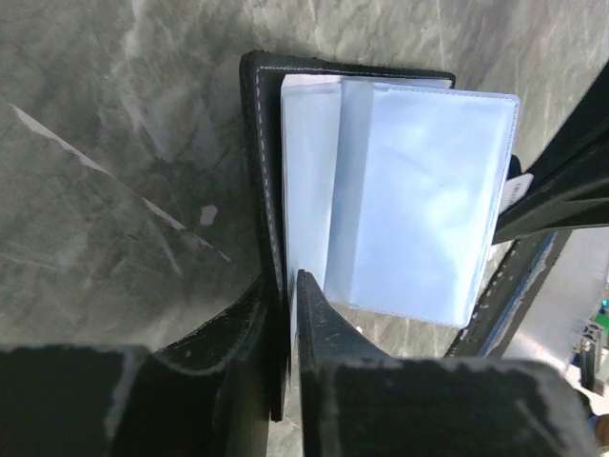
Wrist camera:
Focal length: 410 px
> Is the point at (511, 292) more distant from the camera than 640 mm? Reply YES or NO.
NO.
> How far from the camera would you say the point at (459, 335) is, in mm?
Maybe 335 mm.
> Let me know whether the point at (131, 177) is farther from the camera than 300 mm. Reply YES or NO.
NO.
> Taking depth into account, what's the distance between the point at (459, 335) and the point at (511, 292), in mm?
Straight line: 85 mm.
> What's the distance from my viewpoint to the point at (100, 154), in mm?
It's about 113 mm away.
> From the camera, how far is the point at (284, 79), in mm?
Roughly 112 mm from the viewpoint.
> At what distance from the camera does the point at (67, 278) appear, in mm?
The depth is 117 mm.
